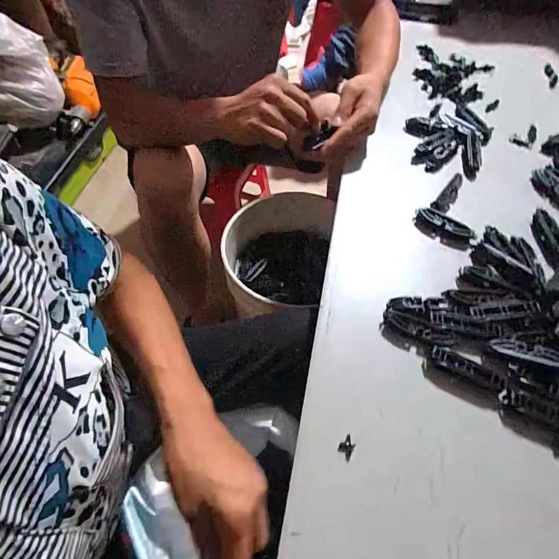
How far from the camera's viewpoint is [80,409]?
220 millimetres

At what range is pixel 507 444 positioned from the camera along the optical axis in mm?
344

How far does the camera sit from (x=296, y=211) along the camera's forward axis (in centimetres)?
82.9

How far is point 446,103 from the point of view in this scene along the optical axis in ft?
2.170

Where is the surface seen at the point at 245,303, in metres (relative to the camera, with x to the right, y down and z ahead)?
(-0.068, 0.048, 0.710)

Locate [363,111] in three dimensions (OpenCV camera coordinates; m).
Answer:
(0.124, -0.249, 0.530)

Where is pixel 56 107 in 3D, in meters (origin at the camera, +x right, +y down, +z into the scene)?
(-0.693, -0.534, 1.111)

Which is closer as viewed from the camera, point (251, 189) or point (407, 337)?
point (407, 337)

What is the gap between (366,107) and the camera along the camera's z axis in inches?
20.98

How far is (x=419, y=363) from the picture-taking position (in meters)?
0.384

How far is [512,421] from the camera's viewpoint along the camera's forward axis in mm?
351

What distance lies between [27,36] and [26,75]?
103 mm

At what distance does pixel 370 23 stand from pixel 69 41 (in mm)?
1342

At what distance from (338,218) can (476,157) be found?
0.258 m

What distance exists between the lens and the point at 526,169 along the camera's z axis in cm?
56.2

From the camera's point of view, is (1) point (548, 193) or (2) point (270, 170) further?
(2) point (270, 170)

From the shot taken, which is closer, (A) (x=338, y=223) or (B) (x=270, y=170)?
(A) (x=338, y=223)

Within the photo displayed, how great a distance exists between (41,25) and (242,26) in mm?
1181

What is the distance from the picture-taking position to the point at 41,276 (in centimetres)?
21.4

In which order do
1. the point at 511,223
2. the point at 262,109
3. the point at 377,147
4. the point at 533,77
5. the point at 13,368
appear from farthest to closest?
the point at 533,77, the point at 377,147, the point at 511,223, the point at 262,109, the point at 13,368

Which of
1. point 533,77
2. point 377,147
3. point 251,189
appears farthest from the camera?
point 251,189

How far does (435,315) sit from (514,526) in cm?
19.9

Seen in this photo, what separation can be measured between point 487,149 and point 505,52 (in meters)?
0.360
